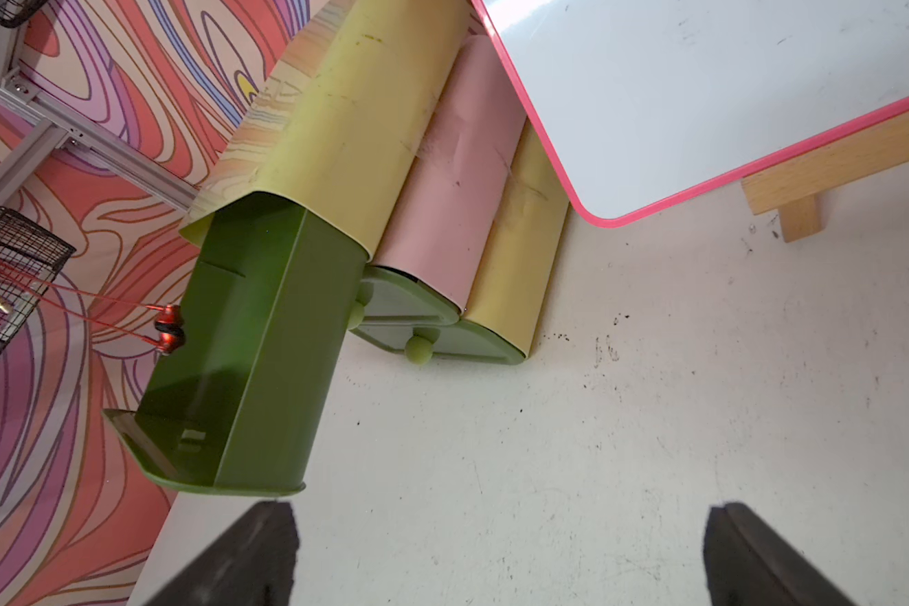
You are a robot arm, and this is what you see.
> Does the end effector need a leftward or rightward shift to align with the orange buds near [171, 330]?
Left, judging by the image.
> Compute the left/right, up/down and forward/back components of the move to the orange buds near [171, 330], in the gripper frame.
Move 25.9 cm to the left, 11.0 cm down and 23.2 cm forward.
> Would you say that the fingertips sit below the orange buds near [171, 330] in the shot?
Yes.
